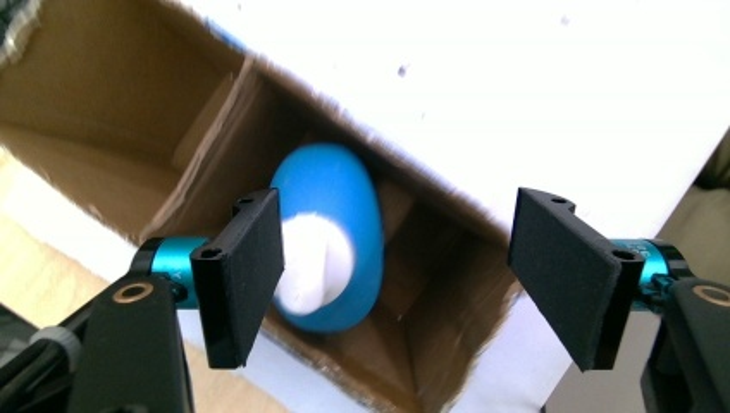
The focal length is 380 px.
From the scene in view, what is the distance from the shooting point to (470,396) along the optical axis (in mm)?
324

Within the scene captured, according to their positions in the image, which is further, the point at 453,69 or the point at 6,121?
the point at 453,69

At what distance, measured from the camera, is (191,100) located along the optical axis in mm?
311

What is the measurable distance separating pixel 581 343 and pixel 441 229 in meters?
0.248

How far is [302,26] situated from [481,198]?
221mm

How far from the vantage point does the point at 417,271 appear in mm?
326

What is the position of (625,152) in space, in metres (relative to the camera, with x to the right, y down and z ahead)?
(0.229, -0.048, 0.325)

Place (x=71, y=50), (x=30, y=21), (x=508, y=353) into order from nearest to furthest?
(x=30, y=21) → (x=71, y=50) → (x=508, y=353)

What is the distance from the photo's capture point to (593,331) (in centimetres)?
7.5

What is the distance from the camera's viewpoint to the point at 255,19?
33.5 cm

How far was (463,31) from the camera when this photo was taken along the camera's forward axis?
0.331 meters

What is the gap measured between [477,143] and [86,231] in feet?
1.179

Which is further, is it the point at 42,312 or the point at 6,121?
the point at 42,312

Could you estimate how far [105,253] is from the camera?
1.096 feet

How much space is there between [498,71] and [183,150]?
0.950ft

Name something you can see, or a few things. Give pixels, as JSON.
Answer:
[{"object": "cardboard divider", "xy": [212, 141]}]

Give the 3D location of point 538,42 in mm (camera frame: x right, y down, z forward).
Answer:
(153, -146, 329)

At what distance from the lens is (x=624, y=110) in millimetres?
326
